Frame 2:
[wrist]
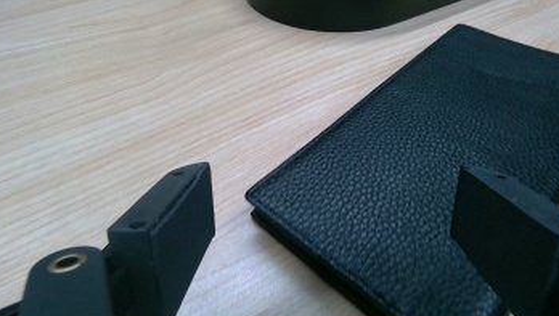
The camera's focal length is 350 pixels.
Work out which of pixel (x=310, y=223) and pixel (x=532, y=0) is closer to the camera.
pixel (x=310, y=223)
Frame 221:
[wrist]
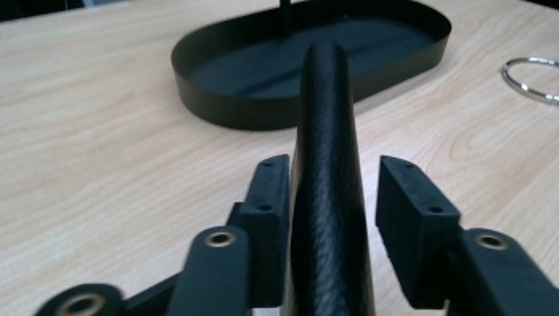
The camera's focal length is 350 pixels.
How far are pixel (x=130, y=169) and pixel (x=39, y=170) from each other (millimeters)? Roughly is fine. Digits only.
59
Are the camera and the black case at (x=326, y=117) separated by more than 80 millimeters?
yes
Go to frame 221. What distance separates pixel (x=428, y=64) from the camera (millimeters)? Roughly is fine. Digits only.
334
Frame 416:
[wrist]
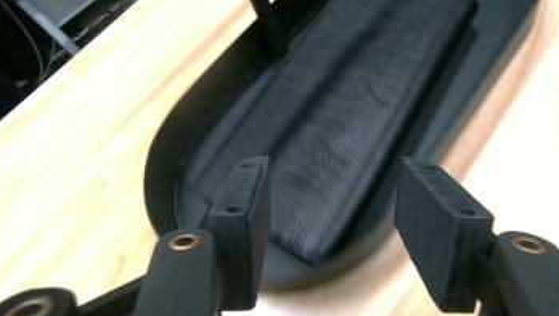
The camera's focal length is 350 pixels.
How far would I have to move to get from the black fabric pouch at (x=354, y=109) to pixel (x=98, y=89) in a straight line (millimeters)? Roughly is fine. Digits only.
250
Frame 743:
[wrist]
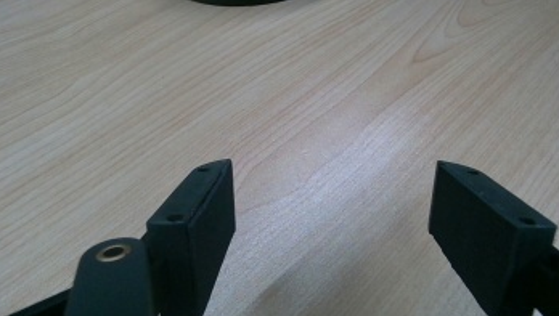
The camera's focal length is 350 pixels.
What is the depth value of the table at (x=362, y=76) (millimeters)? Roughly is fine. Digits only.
184
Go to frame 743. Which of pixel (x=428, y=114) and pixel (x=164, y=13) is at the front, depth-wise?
pixel (x=428, y=114)
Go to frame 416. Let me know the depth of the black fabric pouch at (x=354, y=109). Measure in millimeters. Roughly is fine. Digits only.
200
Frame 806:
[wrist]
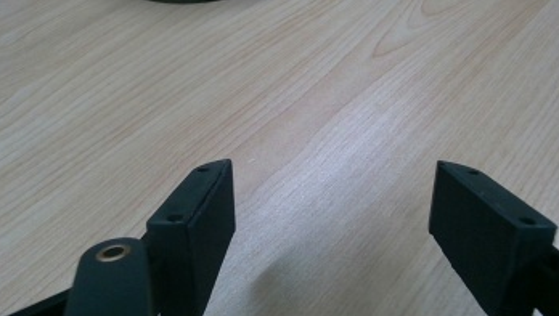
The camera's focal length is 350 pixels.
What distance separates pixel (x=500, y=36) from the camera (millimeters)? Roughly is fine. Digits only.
175
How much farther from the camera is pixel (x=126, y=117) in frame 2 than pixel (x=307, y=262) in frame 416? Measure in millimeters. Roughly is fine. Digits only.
32
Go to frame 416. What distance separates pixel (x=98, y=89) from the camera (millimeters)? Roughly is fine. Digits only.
332
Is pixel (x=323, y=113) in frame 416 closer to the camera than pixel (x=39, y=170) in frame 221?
yes
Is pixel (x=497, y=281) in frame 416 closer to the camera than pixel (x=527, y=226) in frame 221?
yes
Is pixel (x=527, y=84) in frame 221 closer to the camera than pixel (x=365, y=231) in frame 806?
no
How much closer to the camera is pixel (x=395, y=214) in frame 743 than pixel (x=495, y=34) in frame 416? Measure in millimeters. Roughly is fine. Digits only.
79
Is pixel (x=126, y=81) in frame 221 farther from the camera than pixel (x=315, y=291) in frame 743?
yes
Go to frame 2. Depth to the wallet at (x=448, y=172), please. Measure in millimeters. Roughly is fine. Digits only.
143
